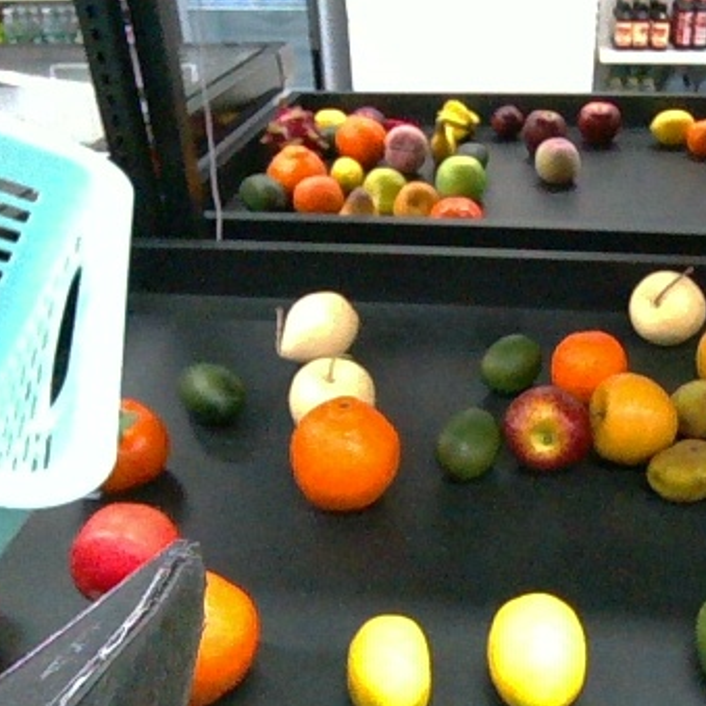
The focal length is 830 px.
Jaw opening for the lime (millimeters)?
57 mm
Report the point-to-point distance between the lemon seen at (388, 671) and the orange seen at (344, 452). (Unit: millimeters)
214 mm
